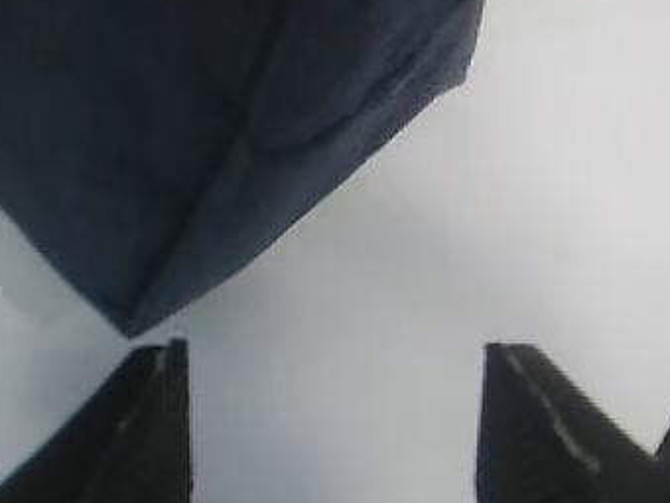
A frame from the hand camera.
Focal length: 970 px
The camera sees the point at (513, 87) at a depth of 312 millimeters.
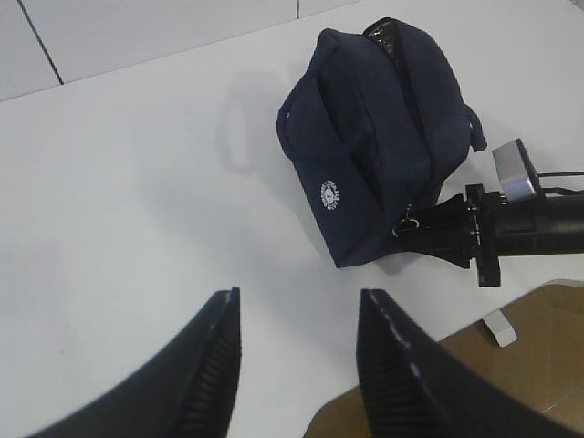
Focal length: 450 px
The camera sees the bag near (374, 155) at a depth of 436 millimeters.
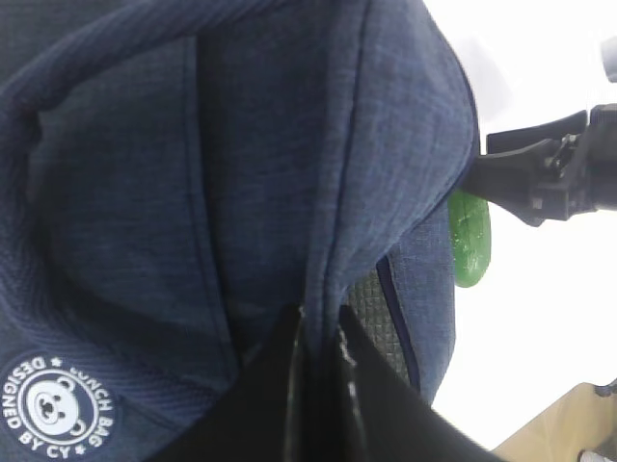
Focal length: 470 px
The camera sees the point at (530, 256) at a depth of 496 millimeters.
